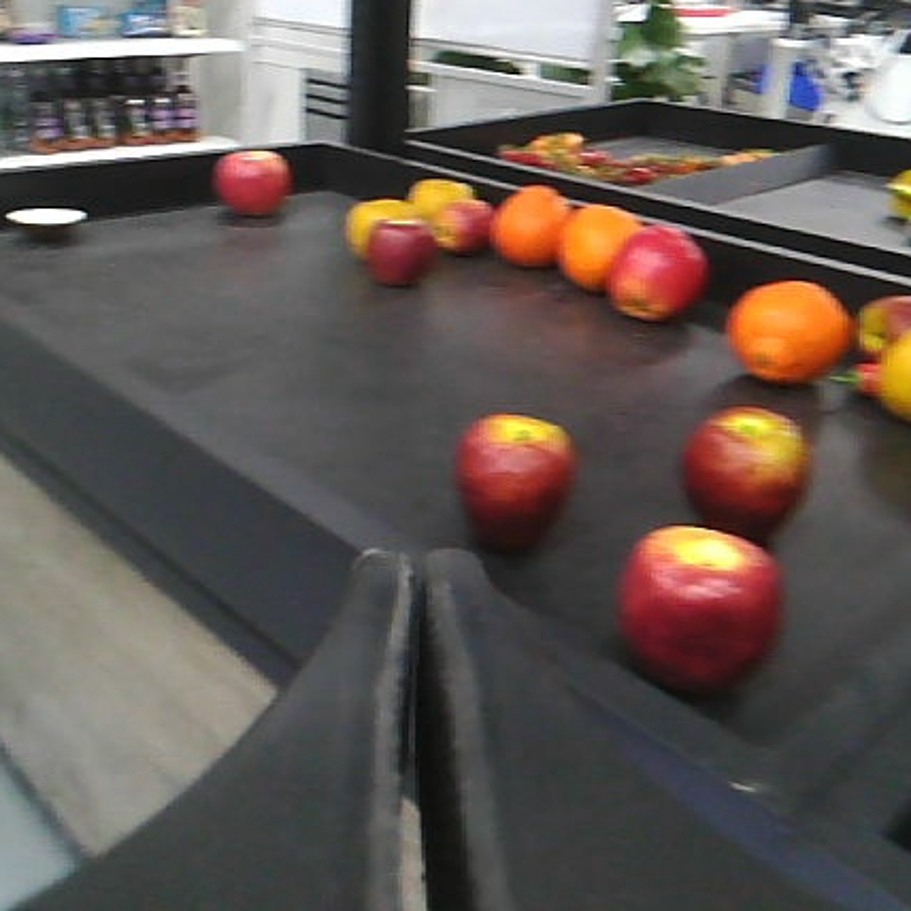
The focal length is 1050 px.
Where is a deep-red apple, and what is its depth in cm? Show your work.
Position in the image: (699, 586)
Opposite edges: (701, 528), (701, 692)
Span in pixels = 692 - 528 = 164 px
Real span ≈ 8.1 cm
Depth = focal length × real span / span in pixels = 1050 × 8.1 / 164 = 51.9 cm
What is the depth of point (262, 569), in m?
0.575
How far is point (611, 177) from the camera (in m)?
1.625
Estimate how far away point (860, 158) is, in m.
1.812
